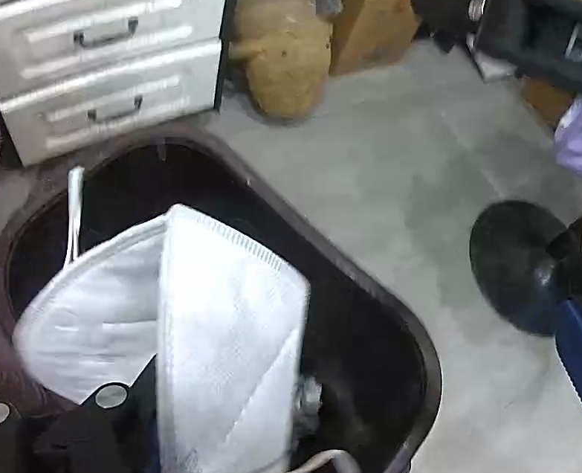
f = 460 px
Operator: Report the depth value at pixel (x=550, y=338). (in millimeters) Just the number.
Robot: 893
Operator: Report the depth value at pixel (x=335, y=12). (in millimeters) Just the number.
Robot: 990
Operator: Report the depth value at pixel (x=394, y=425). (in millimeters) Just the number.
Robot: 308
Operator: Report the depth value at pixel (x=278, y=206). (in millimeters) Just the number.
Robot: 326
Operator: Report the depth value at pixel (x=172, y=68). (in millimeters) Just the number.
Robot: 786
